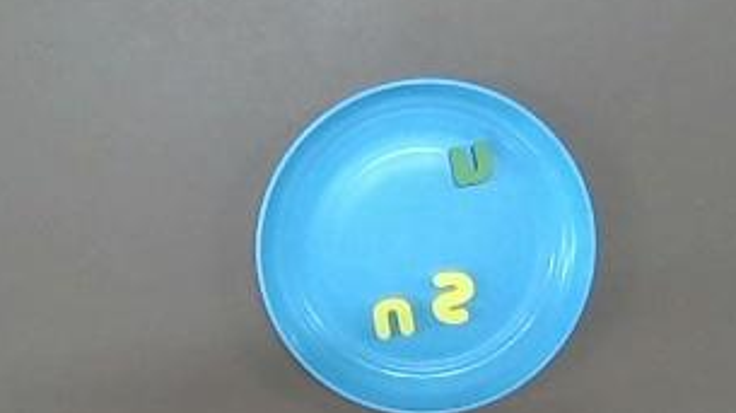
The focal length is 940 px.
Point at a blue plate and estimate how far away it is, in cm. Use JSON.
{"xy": [428, 228], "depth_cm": 56.0}
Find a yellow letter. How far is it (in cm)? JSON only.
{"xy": [450, 307], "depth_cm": 56.2}
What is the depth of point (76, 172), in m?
0.557
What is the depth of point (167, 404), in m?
0.577
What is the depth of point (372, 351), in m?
0.565
